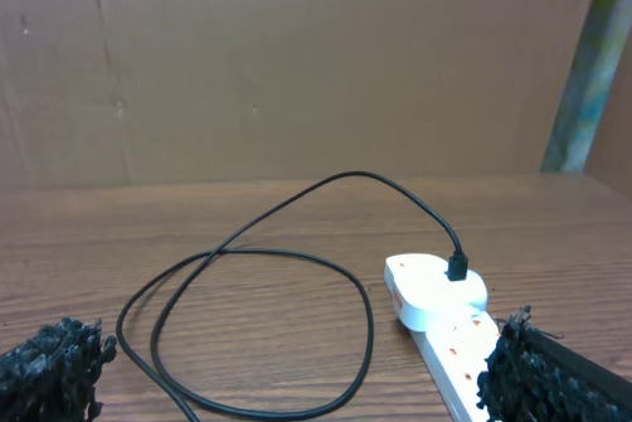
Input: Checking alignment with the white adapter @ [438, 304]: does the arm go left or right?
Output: right
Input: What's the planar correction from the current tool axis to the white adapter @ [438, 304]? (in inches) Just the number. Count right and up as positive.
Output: (4.1, -5.2)
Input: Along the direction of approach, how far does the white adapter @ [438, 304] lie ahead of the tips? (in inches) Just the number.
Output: 6.8
